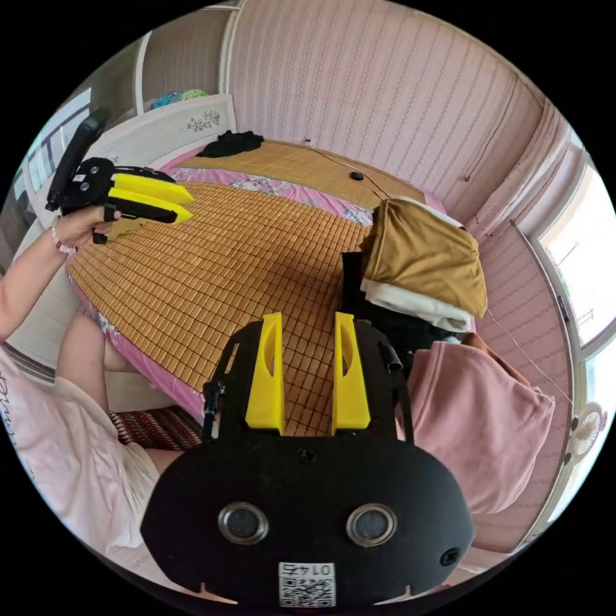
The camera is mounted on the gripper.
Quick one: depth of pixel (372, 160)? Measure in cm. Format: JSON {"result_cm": 107.3}
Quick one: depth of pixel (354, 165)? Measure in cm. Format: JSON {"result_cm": 101.0}
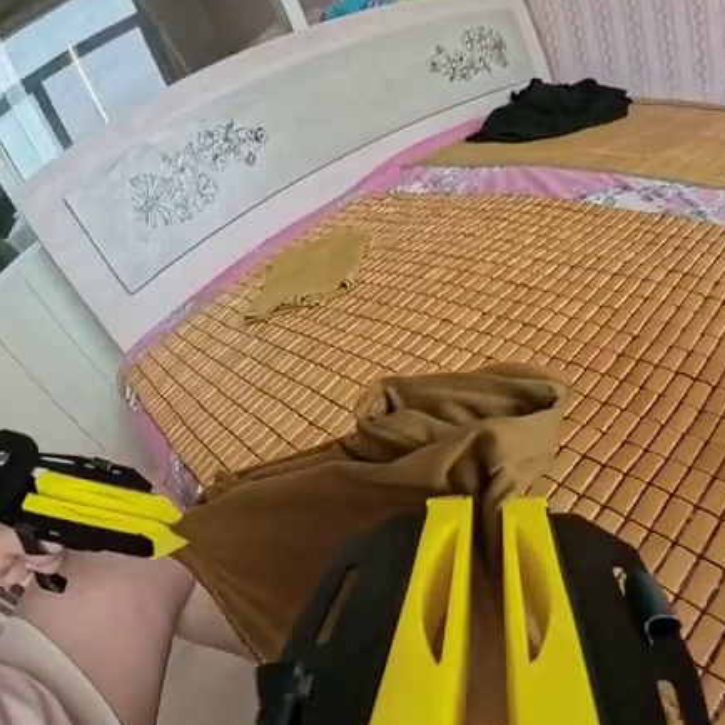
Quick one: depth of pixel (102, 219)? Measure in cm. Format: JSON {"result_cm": 110.7}
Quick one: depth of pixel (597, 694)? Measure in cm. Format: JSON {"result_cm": 5.1}
